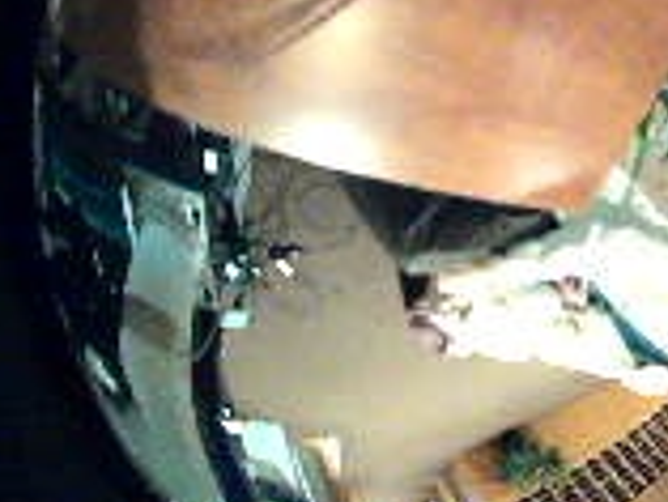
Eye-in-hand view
Can you tell how far the spot at pixel [529, 414] is from the camera?
~3.56 m
Tell me whether the spot at pixel [619, 23] is closer to the camera than the spot at pixel [644, 402].
Yes
What is the distance between the camera and the spot at pixel [402, 380]?
~2.32 m
Tell which is farther away: the spot at pixel [385, 333] or the spot at pixel [665, 274].
The spot at pixel [385, 333]
In three-dimensional space, how far apart are the spot at pixel [619, 23] and the spot at pixel [402, 380]?
~2.41 m
How far is the spot at pixel [342, 325] from where the picture was taken?
~1.84 m
